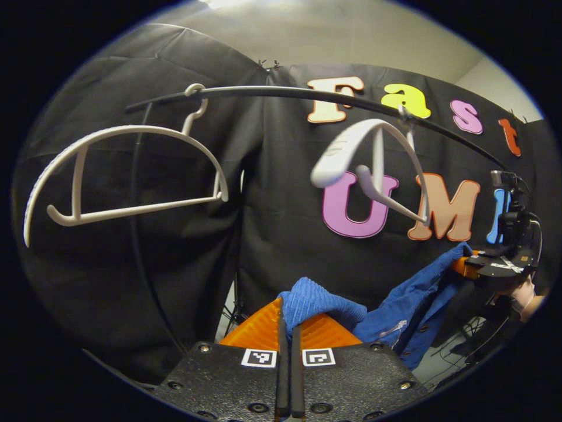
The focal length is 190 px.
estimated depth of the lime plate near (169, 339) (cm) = Not in the image
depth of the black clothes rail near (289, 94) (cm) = 19.3
